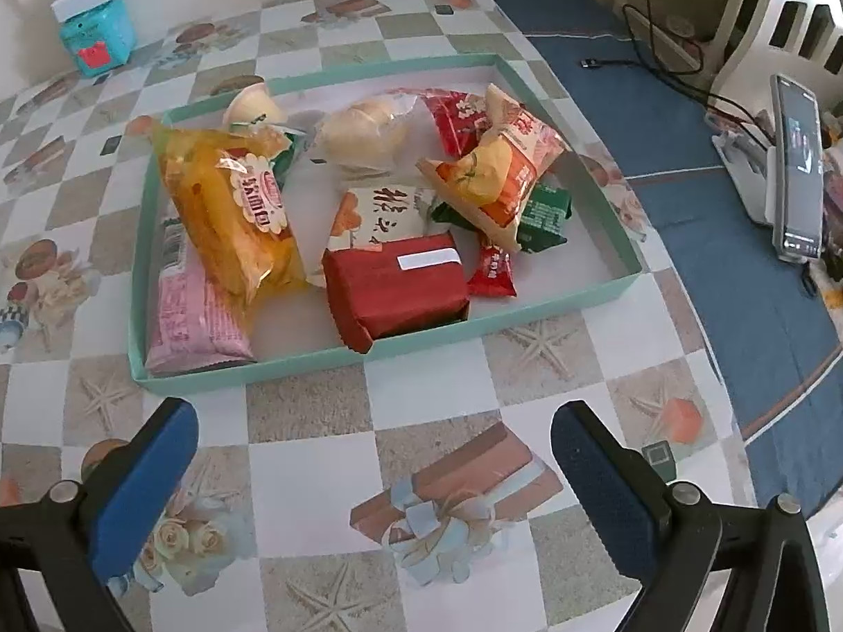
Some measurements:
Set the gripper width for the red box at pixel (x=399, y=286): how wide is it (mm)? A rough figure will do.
45 mm
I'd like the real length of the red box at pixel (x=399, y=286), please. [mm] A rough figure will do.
67 mm
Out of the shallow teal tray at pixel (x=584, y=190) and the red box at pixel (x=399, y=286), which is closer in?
the red box
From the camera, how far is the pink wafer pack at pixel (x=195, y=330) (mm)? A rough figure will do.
204 mm
